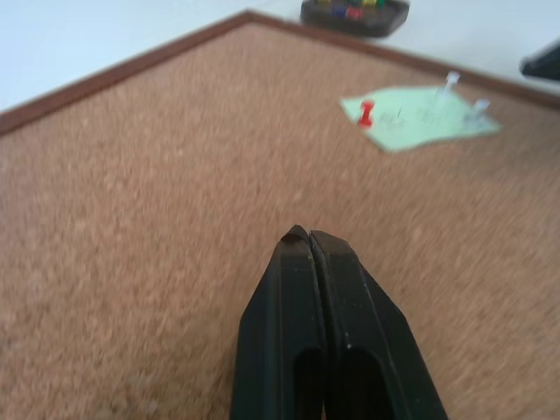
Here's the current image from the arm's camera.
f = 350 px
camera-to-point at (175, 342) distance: 4 in.
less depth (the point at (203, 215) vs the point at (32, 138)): The point at (203, 215).
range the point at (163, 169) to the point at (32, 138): 3 in.
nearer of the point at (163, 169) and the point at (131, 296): The point at (131, 296).
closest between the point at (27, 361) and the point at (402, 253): The point at (27, 361).
